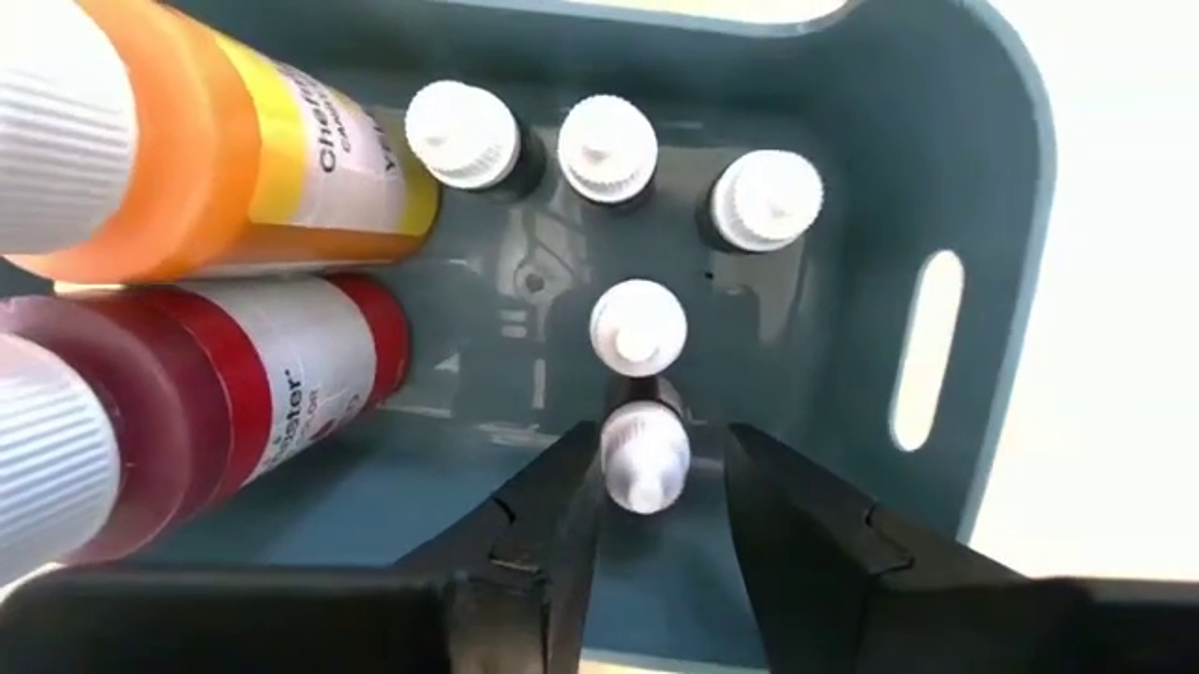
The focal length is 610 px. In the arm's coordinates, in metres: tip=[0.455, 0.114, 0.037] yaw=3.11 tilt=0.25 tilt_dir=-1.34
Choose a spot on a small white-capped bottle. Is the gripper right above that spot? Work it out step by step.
Small white-capped bottle: pixel (643, 455)
Spot straight below the gripper: (661, 448)
Gap right in the image ≈ -0.004 m
Gap up in the image ≈ 0.000 m
Image right, in the arm's axes = (cos(yaw), sin(yaw)) = (cos(3.11), sin(3.11)) = (-1.000, 0.032)
Image up, in the arm's axes = (-sin(yaw), cos(yaw)) = (-0.032, -1.000)
Move = gap right · image right + gap up · image up = -0.004 · (-1.000, 0.032) + 0.000 · (-0.032, -1.000) = (0.004, 0.000) m
Target = tip + move = (0.455, 0.114) + (0.004, 0.000) = (0.459, 0.114) m
Distance to move = √(0.004² + 0.000²) = 0.004 m
Lined up (within 0.02 m)? 0.004 < 0.02, so yes
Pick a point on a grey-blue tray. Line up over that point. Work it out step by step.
Grey-blue tray: pixel (991, 188)
Spot straight below the gripper: (661, 448)
Gap right in the image ≈ 0.047 m
Gap up in the image ≈ 0.043 m
Image right, in the arm's axes = (cos(yaw), sin(yaw)) = (cos(3.11), sin(3.11)) = (-1.000, 0.032)
Image up, in the arm's axes = (-sin(yaw), cos(yaw)) = (-0.032, -1.000)
Move = gap right · image right + gap up · image up = 0.047 · (-1.000, 0.032) + 0.043 · (-0.032, -1.000) = (-0.048, -0.041) m
Target = tip + move = (0.455, 0.114) + (-0.048, -0.041) = (0.407, 0.073) m
Distance to move = √((-0.048)² + (-0.041)²) = 0.063 m
Lined up already (within 0.02 m)? 0.063 ≥ 0.02, so no
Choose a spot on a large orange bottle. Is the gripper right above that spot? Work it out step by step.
Large orange bottle: pixel (244, 130)
Spot straight below the gripper: (661, 448)
Gap right in the image ≈ -0.052 m
Gap up in the image ≈ 0.048 m
Image right, in the arm's axes = (cos(yaw), sin(yaw)) = (cos(3.11), sin(3.11)) = (-1.000, 0.032)
Image up, in the arm's axes = (-sin(yaw), cos(yaw)) = (-0.032, -1.000)
Move = gap right · image right + gap up · image up = -0.052 · (-1.000, 0.032) + 0.048 · (-0.032, -1.000) = (0.050, -0.050) m
Target = tip + move = (0.455, 0.114) + (0.050, -0.050) = (0.505, 0.064) m
Distance to move = √(0.050² + (-0.050)²) = 0.071 m
Lined up (within 0.02 m)? 0.071 ≥ 0.02, so no
